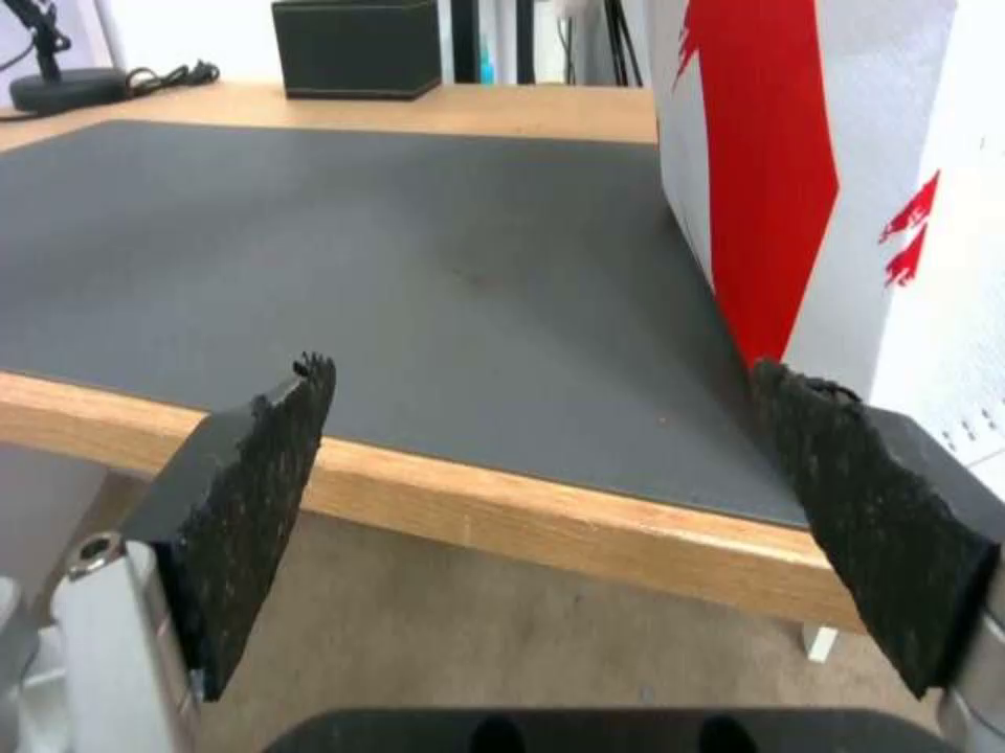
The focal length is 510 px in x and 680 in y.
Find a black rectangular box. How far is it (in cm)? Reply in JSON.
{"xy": [356, 46], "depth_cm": 68.7}
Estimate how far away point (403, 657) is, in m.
1.003
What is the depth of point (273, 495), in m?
0.098
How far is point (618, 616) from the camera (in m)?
1.039
